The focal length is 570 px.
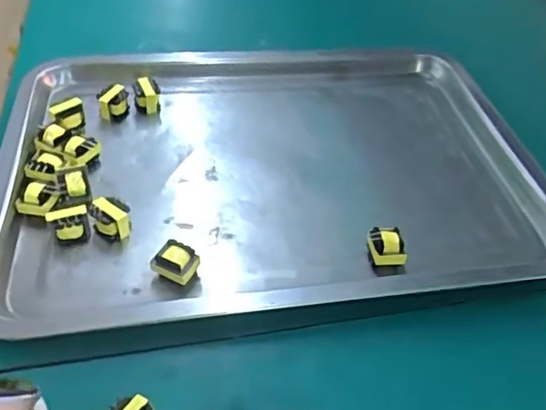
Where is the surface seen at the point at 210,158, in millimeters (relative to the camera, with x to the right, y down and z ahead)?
(-47, -35, 435)

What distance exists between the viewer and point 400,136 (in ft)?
1.463

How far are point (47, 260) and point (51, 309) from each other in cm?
4.7

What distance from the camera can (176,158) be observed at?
17.03 inches

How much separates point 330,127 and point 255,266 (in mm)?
153

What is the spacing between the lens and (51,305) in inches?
12.95

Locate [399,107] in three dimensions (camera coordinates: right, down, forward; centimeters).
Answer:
(11.0, -8.4, 49.2)

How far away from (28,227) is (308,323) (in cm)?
19.5

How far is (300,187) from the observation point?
41.4 cm

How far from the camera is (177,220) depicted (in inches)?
15.17

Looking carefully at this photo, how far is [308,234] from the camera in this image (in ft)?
1.230

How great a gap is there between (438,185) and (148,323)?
0.225m

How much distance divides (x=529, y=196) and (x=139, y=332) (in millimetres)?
277

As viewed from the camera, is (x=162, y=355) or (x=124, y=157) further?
(x=124, y=157)

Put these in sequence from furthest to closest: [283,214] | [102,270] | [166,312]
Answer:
1. [283,214]
2. [102,270]
3. [166,312]

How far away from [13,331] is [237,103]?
0.854 feet

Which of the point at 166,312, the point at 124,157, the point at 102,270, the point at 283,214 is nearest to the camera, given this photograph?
the point at 166,312

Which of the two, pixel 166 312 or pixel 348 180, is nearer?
pixel 166 312

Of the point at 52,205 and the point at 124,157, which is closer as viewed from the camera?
the point at 52,205

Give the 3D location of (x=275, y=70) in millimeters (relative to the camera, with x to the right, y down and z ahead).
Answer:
(2, -118, 503)

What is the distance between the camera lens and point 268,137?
1.475 ft

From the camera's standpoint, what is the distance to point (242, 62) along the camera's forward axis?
501 mm

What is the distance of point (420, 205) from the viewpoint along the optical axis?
1.286ft
